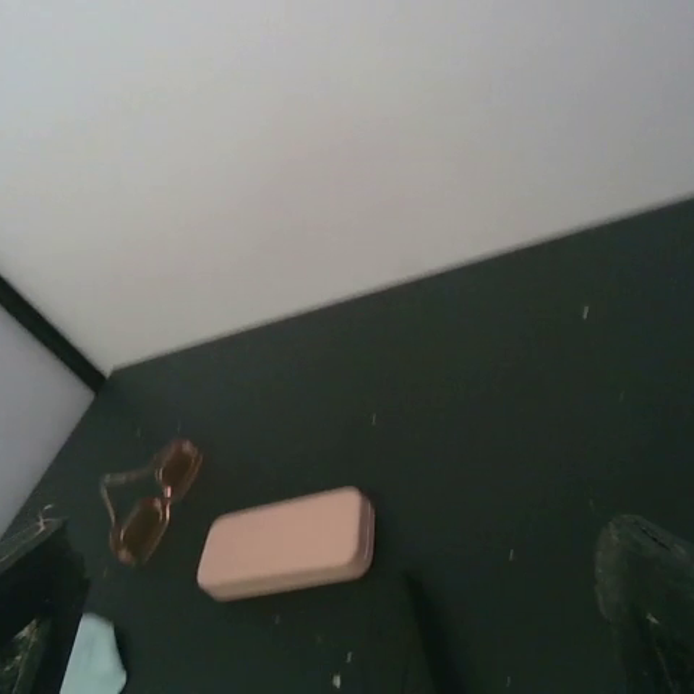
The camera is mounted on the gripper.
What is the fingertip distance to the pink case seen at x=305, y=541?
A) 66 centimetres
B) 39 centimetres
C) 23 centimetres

B)

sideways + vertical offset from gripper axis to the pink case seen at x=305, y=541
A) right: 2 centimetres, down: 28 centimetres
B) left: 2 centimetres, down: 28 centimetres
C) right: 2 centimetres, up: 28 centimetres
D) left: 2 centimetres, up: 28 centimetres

B)

